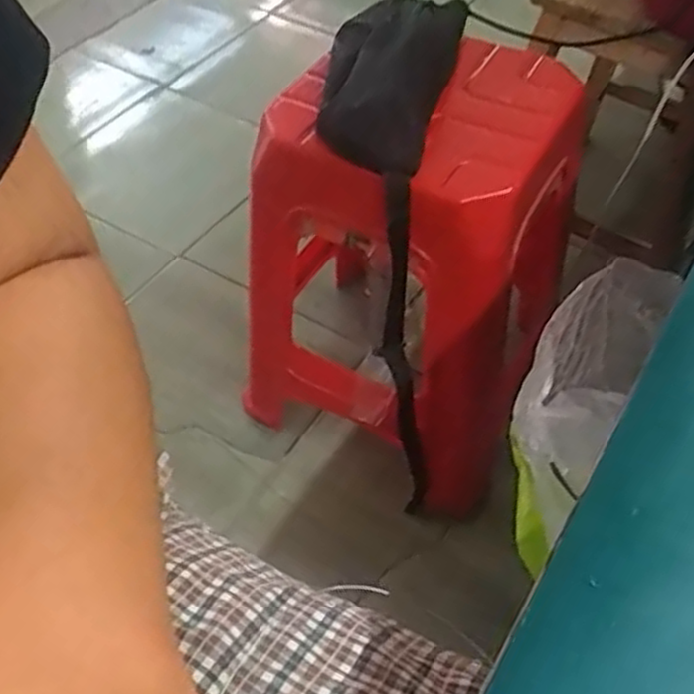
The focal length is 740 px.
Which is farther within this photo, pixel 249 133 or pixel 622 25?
pixel 249 133

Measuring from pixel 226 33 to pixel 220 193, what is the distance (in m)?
0.35

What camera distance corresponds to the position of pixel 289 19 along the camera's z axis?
184.9 centimetres

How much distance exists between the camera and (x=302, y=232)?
31.51 inches

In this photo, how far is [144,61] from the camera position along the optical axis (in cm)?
167.7

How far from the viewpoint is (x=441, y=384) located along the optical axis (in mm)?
904

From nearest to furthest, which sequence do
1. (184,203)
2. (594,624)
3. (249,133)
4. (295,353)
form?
(594,624), (295,353), (249,133), (184,203)

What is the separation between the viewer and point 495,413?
0.90 m

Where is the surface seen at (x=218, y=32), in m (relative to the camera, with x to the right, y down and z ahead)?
(-0.284, -0.695, 1.645)

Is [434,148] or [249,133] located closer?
[434,148]

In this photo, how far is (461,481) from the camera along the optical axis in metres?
1.03

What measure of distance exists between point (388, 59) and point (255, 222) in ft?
0.82

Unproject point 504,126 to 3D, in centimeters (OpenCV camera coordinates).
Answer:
(16.2, -22.7, 76.6)

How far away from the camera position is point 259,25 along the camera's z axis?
1.95 m

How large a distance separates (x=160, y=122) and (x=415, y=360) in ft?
3.43

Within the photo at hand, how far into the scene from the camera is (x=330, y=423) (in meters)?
1.06

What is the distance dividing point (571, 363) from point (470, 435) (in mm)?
342

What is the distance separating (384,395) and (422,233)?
251mm

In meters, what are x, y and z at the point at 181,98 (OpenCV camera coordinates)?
(-0.358, -0.536, 1.609)

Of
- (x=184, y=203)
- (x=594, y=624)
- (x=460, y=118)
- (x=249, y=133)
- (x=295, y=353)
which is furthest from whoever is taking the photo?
(x=184, y=203)

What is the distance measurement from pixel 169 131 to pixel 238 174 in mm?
218

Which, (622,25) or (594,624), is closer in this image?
(594,624)

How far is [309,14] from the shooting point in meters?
1.79
